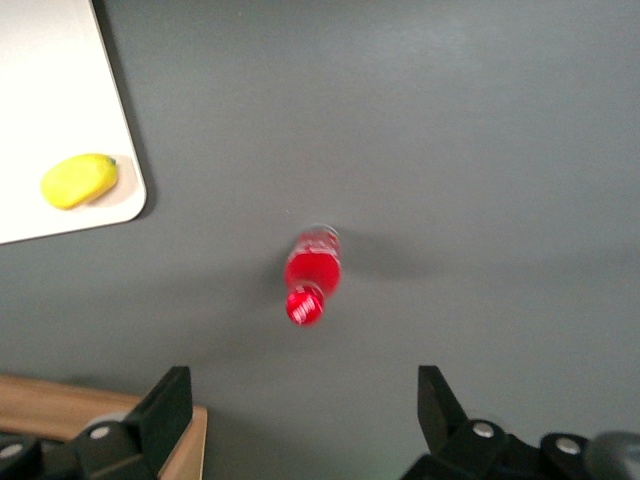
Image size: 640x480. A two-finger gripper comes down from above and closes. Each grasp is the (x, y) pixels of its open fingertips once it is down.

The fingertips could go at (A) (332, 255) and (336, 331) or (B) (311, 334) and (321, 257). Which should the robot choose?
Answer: B

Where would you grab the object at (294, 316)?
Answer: [[271, 283], [341, 303]]

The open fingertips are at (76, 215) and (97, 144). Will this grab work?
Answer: Yes

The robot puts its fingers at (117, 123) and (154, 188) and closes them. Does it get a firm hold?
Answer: No

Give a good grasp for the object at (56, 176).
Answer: [[69, 151], [106, 205]]

